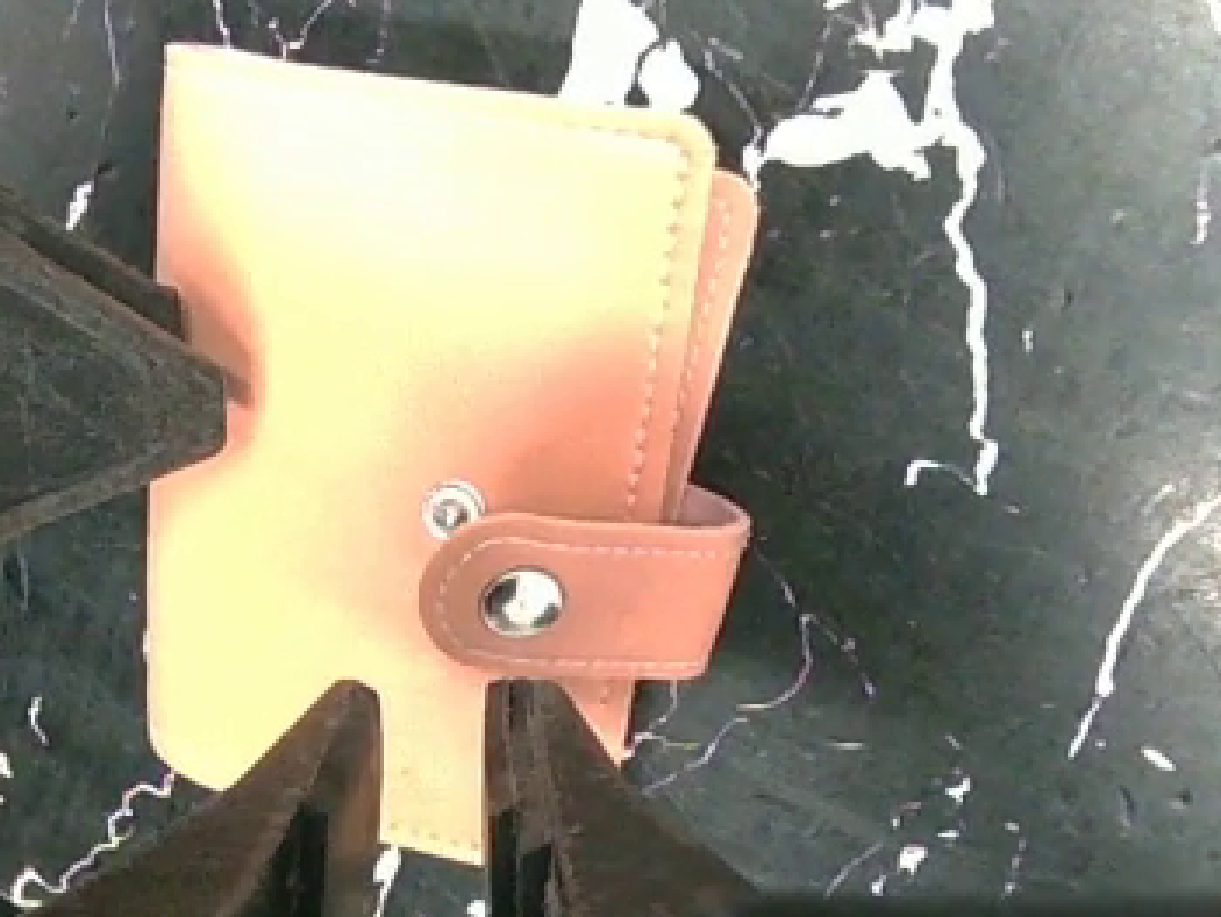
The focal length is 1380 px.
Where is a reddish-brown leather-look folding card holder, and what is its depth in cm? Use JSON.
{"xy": [458, 294], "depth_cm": 16.5}
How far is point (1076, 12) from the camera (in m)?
0.151
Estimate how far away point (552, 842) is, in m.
0.096
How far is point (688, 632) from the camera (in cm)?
17.5
